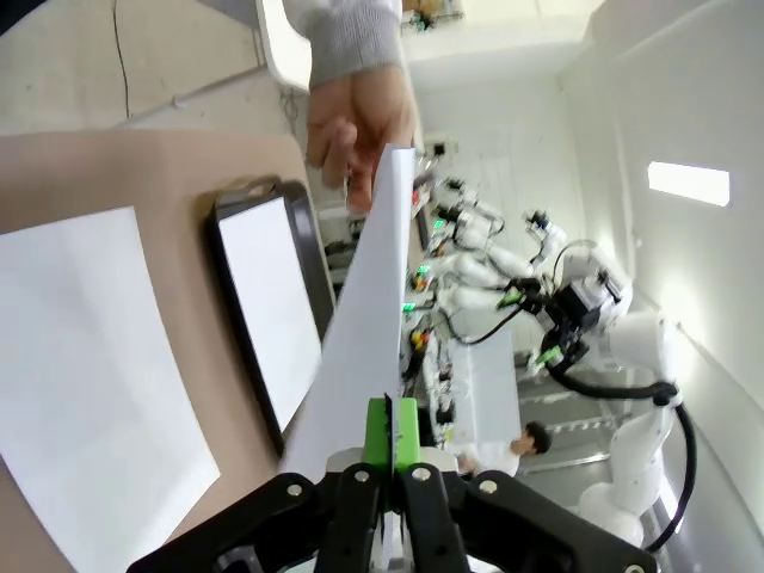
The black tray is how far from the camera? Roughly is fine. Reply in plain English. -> The black tray sits about 72 cm away.
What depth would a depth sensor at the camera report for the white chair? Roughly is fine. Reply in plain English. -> It's 77 cm away.
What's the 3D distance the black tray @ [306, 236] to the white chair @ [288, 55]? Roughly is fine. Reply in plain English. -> I get 40 cm.
